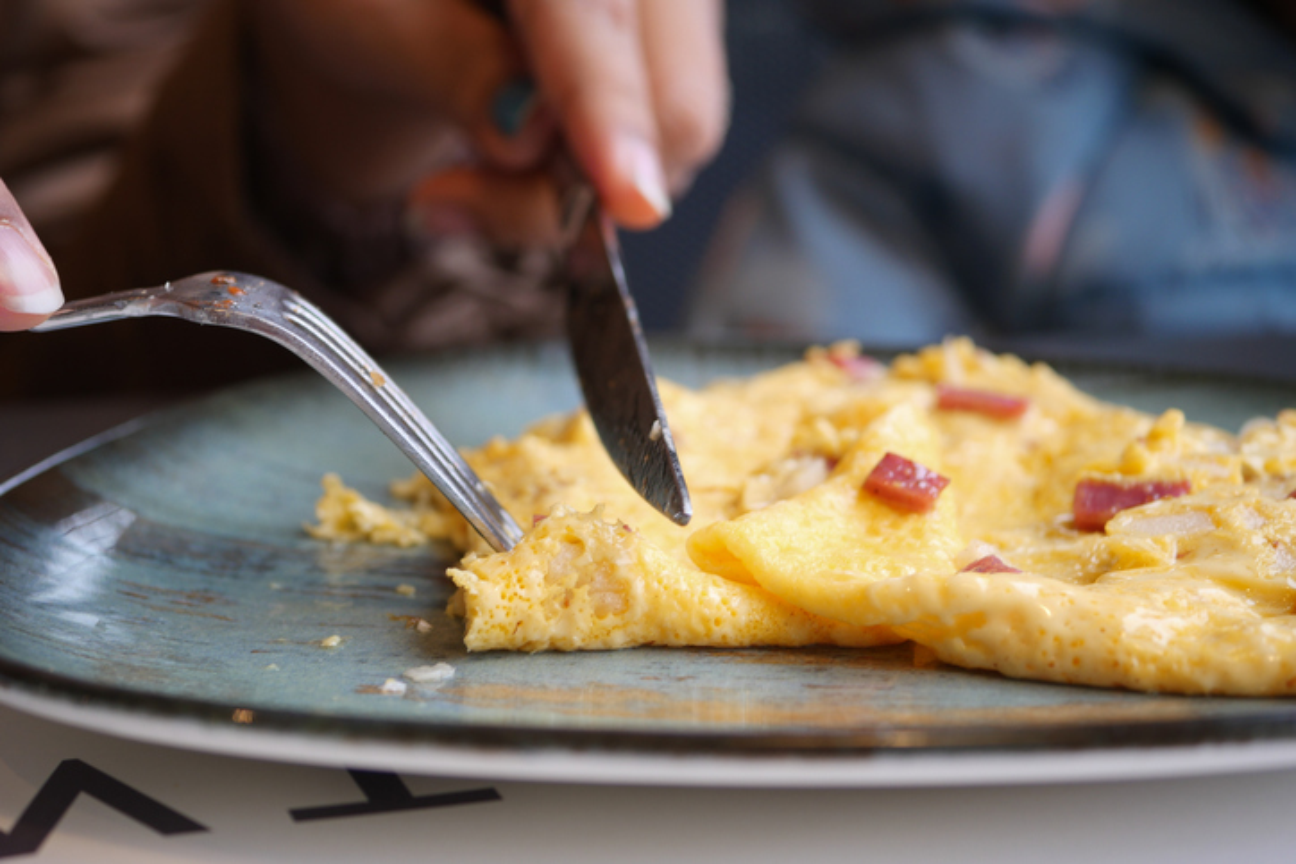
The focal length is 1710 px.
[request] What is the distance between the camera and the fork? Answer in a sentence.
[reply] The distance from the camera to the fork is 27.1 cm.
[request] What is the distance between the camera and the knife @ <605, 326>? Answer in a sentence.
[reply] The distance from the camera to the knife @ <605, 326> is 33.3 cm.
[request] What is the distance between the camera and the pink ham piece @ <1119, 498>? Answer in a sentence.
[reply] The distance from the camera to the pink ham piece @ <1119, 498> is 29.2 cm.
[request] How long is the pink ham piece @ <1119, 498> from one end to the other? Answer in a sentence.
[reply] In the real world, the longest dimension of the pink ham piece @ <1119, 498> is about 2.1 cm.
